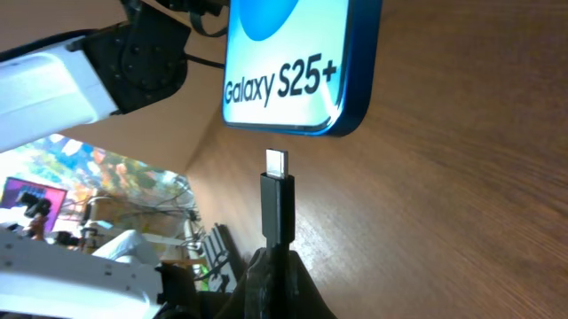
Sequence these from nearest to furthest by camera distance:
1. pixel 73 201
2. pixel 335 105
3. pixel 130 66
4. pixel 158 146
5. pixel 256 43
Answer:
pixel 335 105 → pixel 256 43 → pixel 130 66 → pixel 158 146 → pixel 73 201

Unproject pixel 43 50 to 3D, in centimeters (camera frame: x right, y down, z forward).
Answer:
(-16.1, -7.3, 19.3)

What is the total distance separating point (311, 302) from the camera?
0.196ft

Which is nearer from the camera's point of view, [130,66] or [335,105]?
[335,105]

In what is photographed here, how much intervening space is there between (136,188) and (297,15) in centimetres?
231.4

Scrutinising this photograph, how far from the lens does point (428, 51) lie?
1.215ft

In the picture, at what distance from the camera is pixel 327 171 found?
43.4cm

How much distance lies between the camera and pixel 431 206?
301 millimetres

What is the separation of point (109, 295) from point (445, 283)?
1.121 feet

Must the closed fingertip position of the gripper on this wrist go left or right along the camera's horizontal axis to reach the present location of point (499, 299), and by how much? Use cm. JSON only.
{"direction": "right", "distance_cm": 18.0}

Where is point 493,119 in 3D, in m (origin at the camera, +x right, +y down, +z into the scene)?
(0.211, -0.039, 0.285)

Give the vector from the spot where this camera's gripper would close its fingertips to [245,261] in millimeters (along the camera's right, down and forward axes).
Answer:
(-64, 150, 419)

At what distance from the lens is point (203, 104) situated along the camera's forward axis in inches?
33.72

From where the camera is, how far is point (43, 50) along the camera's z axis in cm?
19.6

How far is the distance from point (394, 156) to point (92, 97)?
1.043ft

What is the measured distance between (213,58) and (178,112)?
18.5 cm

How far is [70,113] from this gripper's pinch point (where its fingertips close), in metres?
0.208

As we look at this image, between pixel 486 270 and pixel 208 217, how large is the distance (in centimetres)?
56.1

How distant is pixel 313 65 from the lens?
0.065 m

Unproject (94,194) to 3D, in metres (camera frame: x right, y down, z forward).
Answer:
(-1.306, 0.251, 1.997)

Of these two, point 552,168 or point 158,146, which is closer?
point 552,168

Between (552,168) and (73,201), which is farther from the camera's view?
(73,201)

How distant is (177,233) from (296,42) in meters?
2.453

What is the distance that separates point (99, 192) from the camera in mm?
2010

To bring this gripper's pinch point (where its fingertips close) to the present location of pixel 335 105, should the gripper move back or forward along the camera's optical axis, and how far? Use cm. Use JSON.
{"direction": "back", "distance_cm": 3.5}

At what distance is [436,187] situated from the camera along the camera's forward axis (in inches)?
11.99

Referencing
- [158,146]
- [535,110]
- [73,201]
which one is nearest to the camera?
[535,110]
